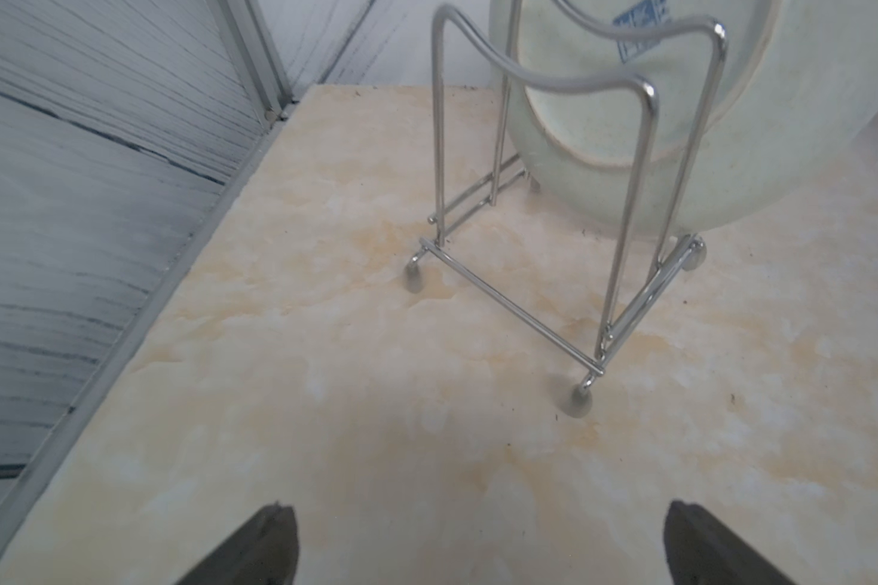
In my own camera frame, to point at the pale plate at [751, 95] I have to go up.
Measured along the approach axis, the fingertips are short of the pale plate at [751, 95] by 0.090 m.
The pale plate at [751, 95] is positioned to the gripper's right.
